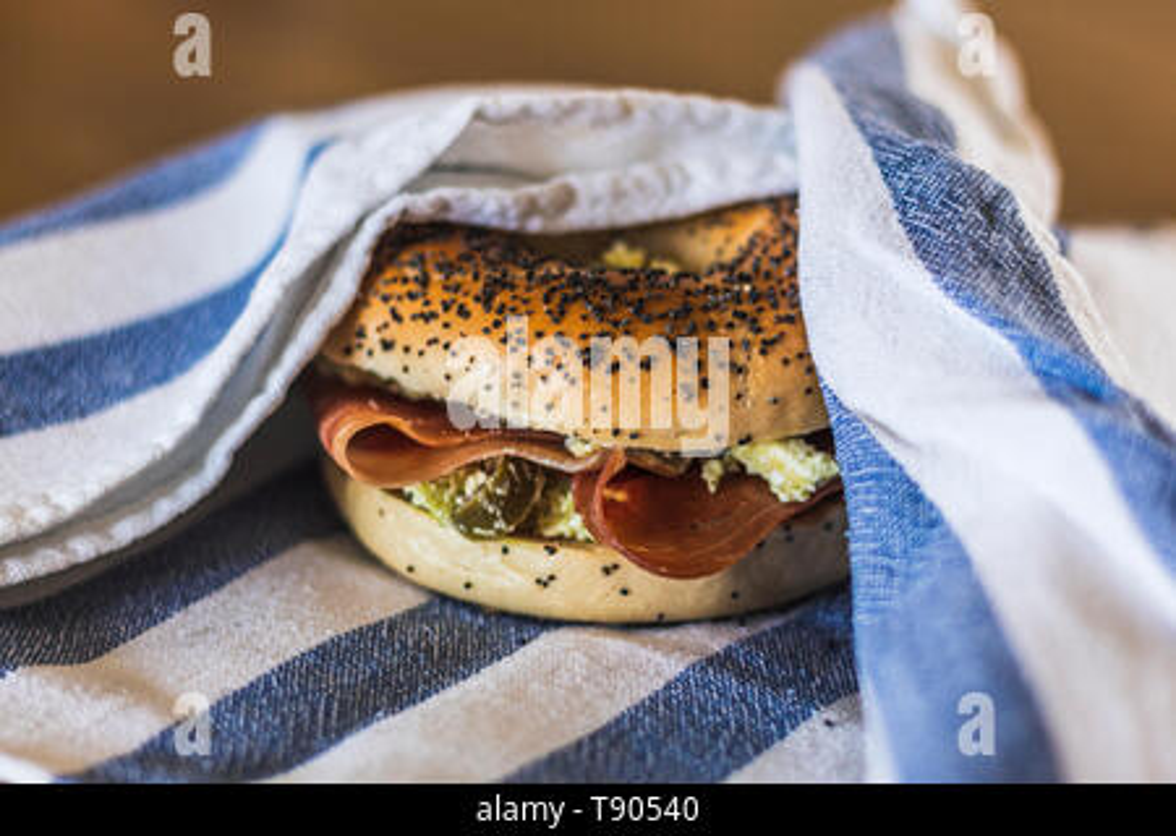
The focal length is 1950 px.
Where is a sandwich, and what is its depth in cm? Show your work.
Location: (589, 419)
Edges: (307, 387), (829, 450)
Apparent size = √((829 − 307)² + (450 − 387)²) = 526 px
Physical size ≈ 10.3 cm
Distance from the camera = focal length × physical size / apparent size = 1950 × 10.3 / 526 = 38.2 cm
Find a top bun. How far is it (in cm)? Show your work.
Location: (578, 304)
Edges: (343, 320), (803, 340)
Apparent size = √((803 − 343)² + (340 − 320)²) = 460 px
Physical size ≈ 9.0 cm
Distance from the camera = focal length × physical size / apparent size = 1950 × 9.0 / 460 = 38.2 cm
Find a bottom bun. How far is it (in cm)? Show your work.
Location: (586, 565)
Edges: (356, 534), (837, 581)
Apparent size = √((837 − 356)² + (581 − 534)²) = 483 px
Physical size ≈ 9.6 cm
Distance from the camera = focal length × physical size / apparent size = 1950 × 9.6 / 483 = 38.8 cm
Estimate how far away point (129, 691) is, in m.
0.36
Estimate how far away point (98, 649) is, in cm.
37.9
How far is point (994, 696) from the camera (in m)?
0.31
